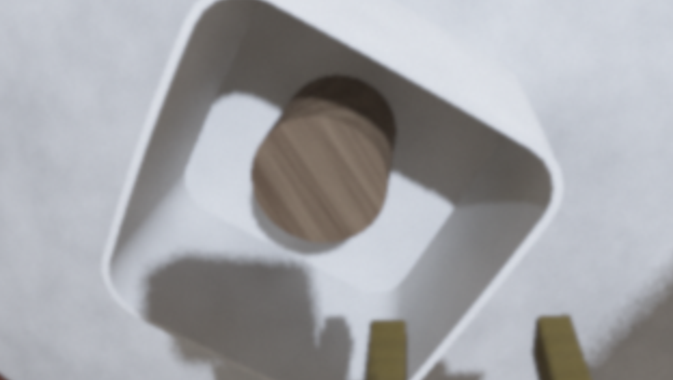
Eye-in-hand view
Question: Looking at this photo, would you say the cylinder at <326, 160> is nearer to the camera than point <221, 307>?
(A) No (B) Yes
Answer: B

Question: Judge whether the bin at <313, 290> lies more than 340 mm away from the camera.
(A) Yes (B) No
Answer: B

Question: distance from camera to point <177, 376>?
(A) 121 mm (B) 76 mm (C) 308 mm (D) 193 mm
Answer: C

